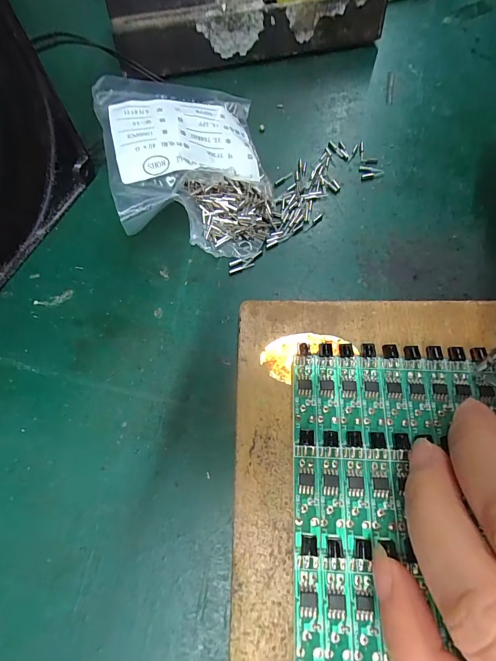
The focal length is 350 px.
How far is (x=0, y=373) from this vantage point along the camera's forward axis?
0.14 m

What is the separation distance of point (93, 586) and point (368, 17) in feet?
1.01

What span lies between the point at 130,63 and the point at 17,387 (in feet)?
0.61

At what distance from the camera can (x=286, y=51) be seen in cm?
21.1

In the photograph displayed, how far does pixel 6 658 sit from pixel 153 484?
6.3 cm

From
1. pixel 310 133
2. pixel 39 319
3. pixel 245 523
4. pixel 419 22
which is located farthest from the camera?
pixel 419 22

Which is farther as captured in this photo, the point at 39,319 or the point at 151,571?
the point at 39,319

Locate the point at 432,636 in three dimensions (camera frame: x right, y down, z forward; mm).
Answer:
(42, 69, 79)

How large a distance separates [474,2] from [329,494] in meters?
0.33

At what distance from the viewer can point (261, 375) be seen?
0.442ft

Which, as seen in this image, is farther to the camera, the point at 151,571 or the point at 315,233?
the point at 315,233

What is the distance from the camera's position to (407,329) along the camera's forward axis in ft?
0.46

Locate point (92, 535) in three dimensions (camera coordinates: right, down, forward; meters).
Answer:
(-0.054, 0.071, 0.120)

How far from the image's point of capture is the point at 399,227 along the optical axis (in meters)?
0.17

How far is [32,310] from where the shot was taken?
6.09 inches

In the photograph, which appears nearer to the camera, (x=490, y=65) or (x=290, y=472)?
(x=290, y=472)

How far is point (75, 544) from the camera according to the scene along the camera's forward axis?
0.391ft

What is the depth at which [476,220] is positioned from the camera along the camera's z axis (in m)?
0.17

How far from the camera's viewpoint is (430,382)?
12.6 cm

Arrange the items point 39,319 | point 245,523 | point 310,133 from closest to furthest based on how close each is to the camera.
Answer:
point 245,523 < point 39,319 < point 310,133

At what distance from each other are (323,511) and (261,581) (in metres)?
0.03

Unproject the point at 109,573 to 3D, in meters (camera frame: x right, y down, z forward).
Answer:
(-0.046, 0.080, 0.115)
